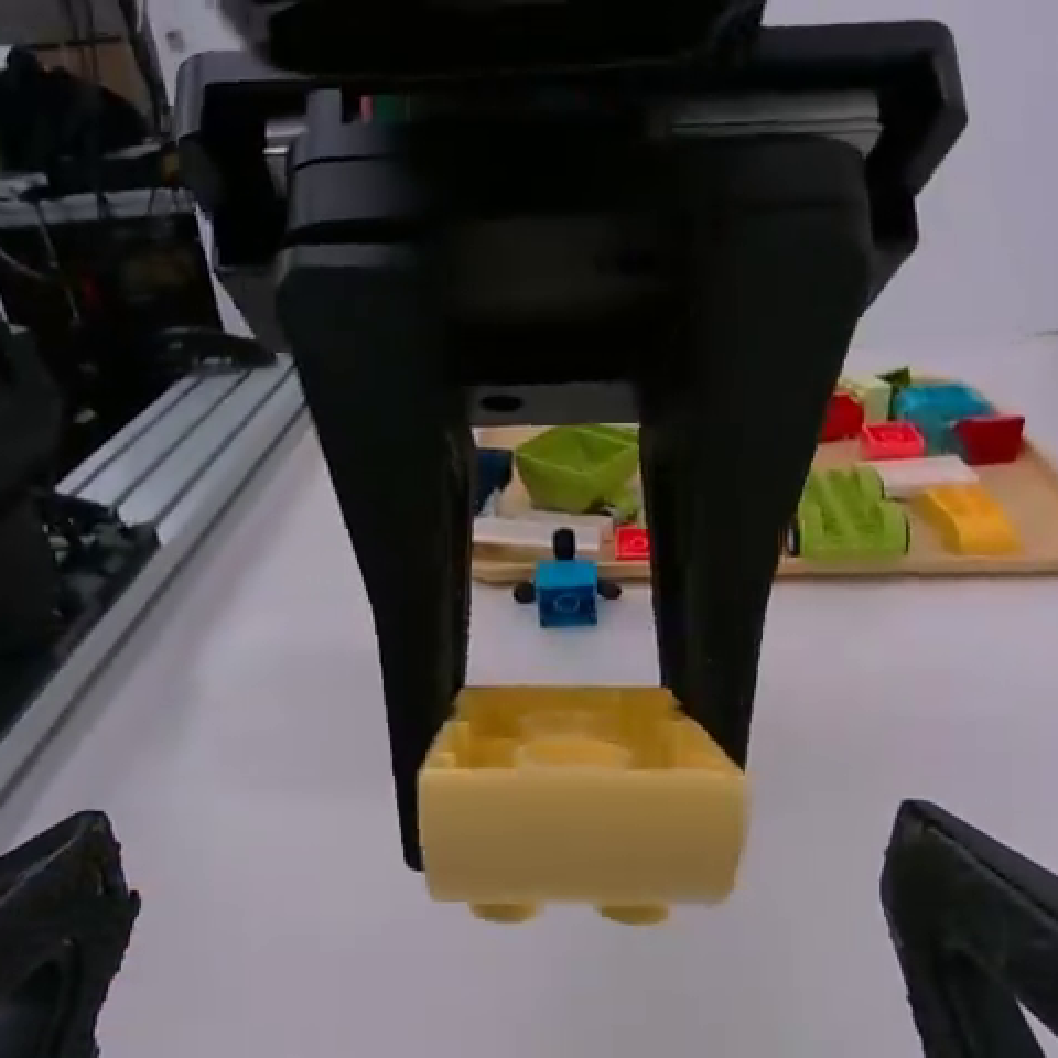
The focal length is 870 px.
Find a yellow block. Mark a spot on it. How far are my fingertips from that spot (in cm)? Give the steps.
Where the fingertips would meet: at (504, 856), depth ≈ 9.5 cm
Yellow block: at (585, 836), depth ≈ 8.4 cm
Ahead = object depth - fingertip depth = 8.4 - 9.5 = -1.1 cm
Right of the fingertips ≈ 0.8 cm
Down from the fingertips ≈ -0.6 cm
Total distance = √(ahead² + right² + down²) = √((-1.1)² + 0.8² + (-0.6)²) = 1.5 cm
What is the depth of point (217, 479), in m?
0.600
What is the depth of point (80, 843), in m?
0.086
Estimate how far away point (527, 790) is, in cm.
8.3
